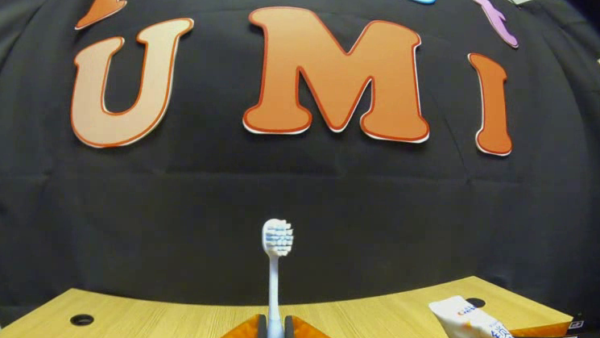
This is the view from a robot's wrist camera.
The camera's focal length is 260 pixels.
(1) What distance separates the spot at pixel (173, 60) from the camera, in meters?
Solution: Its depth is about 0.366 meters.
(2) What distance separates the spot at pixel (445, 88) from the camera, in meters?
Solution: Its depth is about 0.461 meters.
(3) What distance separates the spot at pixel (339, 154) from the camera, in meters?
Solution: Its depth is about 0.422 meters.
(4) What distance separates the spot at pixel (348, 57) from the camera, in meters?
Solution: Its depth is about 0.410 meters.
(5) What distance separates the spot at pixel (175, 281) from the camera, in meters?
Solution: Its depth is about 0.379 meters.
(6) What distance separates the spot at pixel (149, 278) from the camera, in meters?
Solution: Its depth is about 0.369 meters.
